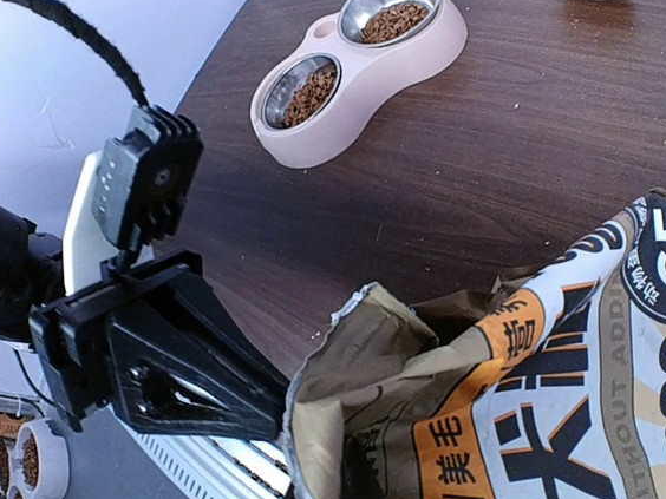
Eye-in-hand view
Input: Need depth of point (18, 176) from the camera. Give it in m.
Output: roughly 0.52 m
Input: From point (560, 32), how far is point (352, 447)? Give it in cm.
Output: roughly 48 cm
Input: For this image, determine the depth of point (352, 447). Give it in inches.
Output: roughly 3 in
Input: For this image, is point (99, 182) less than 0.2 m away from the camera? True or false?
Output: true
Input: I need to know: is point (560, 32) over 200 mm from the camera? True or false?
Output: true
